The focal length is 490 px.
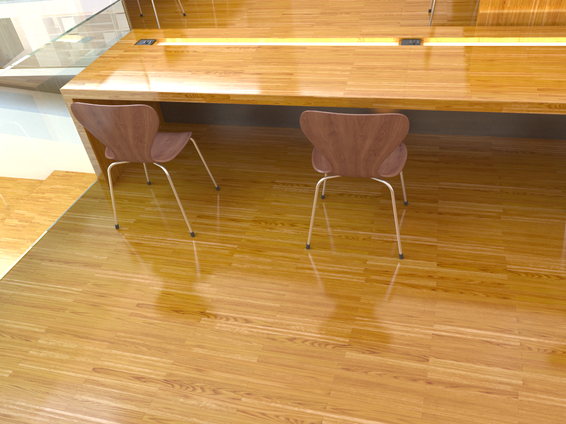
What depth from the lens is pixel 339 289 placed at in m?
2.01

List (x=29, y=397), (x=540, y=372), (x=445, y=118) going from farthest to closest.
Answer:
(x=445, y=118) > (x=29, y=397) > (x=540, y=372)

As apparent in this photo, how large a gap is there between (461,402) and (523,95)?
1142mm

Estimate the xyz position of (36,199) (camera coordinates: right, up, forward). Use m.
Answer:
(-1.20, 0.06, 2.38)

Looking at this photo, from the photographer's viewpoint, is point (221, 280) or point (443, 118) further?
point (443, 118)

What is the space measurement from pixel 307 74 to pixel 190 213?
89cm

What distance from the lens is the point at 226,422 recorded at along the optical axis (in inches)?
64.0

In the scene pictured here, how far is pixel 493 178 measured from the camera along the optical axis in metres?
2.45

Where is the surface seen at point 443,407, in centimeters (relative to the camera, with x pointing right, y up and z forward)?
(52, -63, 159)

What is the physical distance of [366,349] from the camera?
70.2 inches

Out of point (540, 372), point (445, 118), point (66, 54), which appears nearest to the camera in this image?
point (540, 372)

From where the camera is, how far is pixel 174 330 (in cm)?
193

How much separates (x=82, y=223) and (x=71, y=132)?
477 millimetres

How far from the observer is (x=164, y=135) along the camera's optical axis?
2359mm

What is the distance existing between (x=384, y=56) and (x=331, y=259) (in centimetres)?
97

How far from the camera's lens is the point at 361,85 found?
2.05m

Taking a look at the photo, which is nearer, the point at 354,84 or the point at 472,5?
the point at 354,84

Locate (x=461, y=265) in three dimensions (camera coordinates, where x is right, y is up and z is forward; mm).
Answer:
(744, -224, 2041)

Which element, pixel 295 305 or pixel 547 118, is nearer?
pixel 295 305

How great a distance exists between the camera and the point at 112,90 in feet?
7.40

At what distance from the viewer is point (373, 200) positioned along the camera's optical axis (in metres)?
2.42

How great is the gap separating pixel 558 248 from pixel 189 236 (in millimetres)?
1630

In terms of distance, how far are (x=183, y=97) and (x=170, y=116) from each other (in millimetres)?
1046
